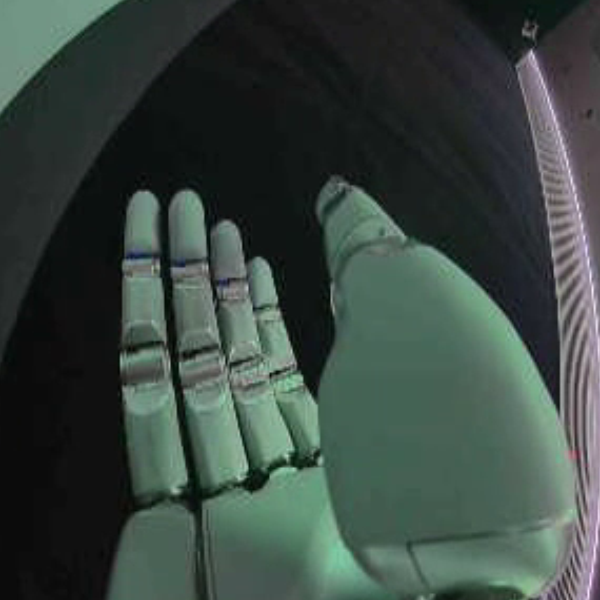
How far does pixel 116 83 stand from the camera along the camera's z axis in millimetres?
214

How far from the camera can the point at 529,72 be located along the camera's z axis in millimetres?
1532

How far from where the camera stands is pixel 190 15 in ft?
0.864

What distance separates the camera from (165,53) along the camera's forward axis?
0.264 m

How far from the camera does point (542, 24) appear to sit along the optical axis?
135.1cm

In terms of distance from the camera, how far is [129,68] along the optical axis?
22.0 centimetres

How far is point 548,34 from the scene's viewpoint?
1.363 metres
